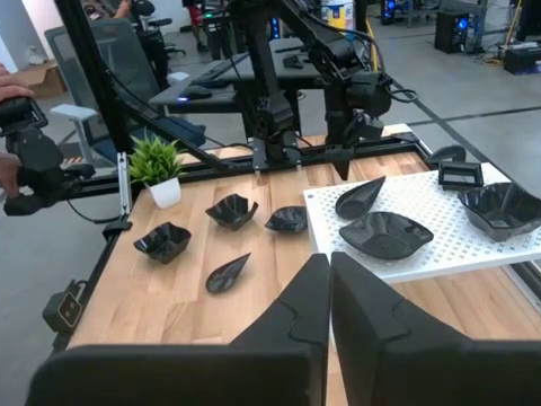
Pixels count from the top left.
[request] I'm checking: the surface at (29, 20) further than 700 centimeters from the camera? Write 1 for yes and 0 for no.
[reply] 0
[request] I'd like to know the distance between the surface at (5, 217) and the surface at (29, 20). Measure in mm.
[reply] Approximately 3882 millimeters.
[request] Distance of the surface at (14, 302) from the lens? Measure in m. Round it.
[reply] It's 1.87 meters away.
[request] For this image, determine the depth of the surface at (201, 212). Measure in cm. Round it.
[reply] It's 83 centimeters away.
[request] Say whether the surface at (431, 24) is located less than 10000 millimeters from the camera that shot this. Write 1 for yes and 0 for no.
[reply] 1
